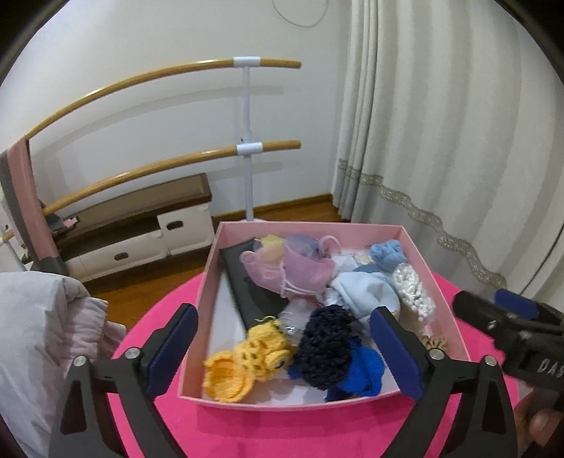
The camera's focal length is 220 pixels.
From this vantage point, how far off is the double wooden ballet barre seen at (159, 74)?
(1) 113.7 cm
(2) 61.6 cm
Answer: 2
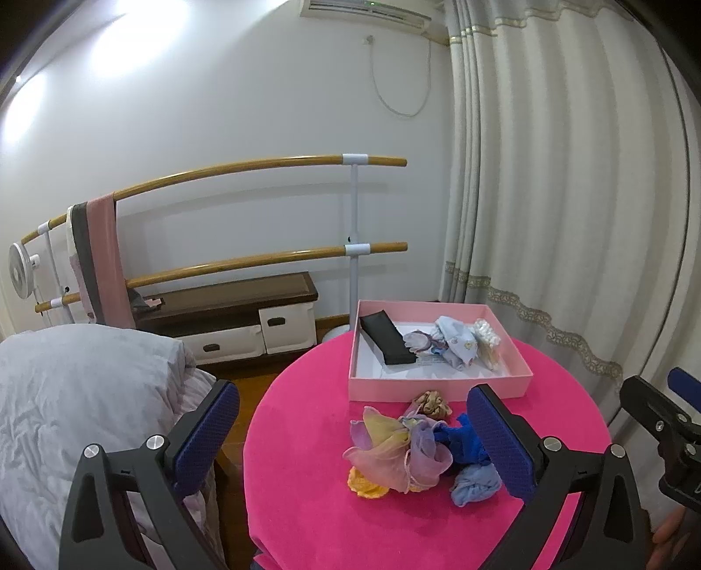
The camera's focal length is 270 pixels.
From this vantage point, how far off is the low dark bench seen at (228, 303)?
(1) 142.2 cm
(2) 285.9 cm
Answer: 1
